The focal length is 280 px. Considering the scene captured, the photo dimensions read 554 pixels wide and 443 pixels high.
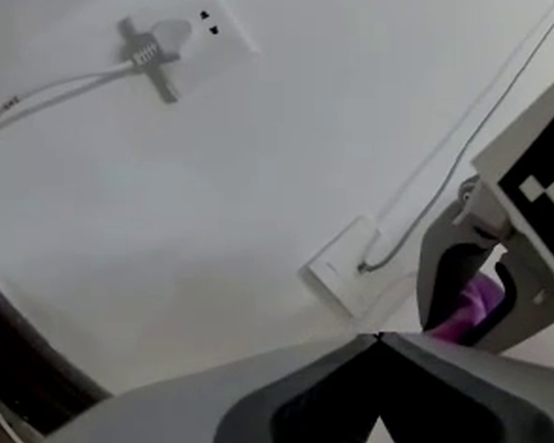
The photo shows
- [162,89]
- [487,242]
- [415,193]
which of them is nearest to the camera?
[487,242]

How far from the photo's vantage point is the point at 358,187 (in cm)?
30.3

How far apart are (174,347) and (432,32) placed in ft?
1.584

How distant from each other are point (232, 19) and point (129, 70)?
0.103m

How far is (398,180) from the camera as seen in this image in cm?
31.3

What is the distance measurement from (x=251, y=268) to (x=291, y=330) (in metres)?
0.085

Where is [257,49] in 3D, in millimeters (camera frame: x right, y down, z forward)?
(-27, -161, 252)

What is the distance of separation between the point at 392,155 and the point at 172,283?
0.269m

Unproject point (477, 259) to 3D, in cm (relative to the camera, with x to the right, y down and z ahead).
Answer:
(13.3, 2.9, 16.0)

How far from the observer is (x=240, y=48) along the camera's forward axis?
0.811ft

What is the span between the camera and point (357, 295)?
1.043ft

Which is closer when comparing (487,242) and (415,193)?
(487,242)

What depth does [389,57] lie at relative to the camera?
28.3 centimetres

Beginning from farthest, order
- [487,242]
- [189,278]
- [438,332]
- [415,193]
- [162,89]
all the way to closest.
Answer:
[415,193] > [189,278] > [162,89] > [438,332] > [487,242]

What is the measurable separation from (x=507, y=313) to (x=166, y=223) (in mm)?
274

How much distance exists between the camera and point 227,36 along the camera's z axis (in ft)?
0.792

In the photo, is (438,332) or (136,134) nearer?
(438,332)

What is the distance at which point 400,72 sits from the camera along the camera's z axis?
0.290 m

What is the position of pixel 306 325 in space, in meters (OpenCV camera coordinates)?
(0.028, 0.116, 0.315)

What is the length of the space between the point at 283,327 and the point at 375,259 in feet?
0.423

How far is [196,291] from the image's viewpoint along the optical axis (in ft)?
0.923

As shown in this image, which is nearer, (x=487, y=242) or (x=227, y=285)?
(x=487, y=242)

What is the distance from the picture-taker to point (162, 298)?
275 millimetres
